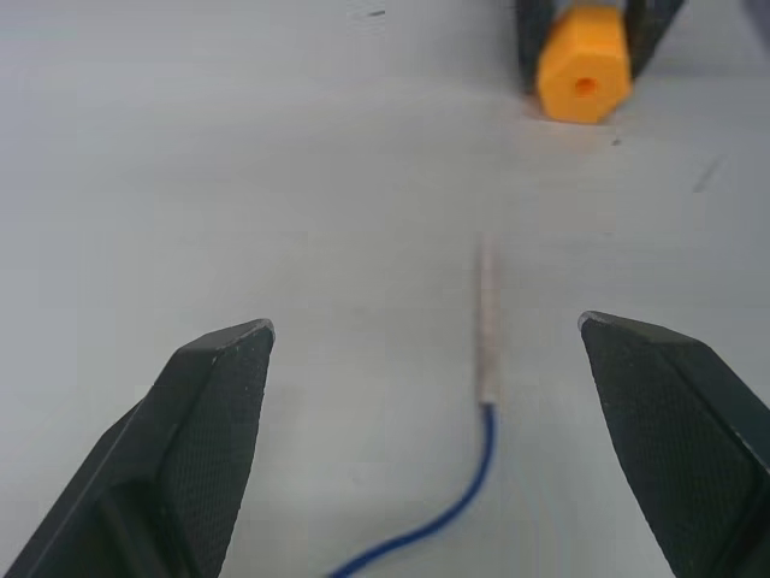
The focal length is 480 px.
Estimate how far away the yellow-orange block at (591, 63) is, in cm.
16.0
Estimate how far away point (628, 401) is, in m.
0.083
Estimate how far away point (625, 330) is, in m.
0.084
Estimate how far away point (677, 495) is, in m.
0.069
